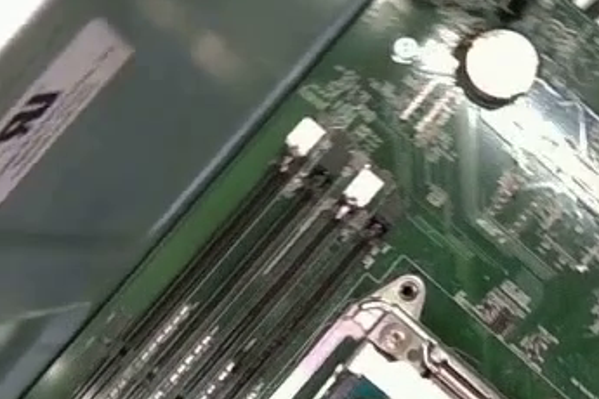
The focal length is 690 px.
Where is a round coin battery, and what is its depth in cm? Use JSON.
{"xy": [499, 61], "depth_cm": 19.5}
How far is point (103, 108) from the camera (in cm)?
10.3
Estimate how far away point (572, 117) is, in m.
0.201
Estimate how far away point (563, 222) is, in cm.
20.0
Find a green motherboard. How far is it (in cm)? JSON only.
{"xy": [591, 221], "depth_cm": 20.0}
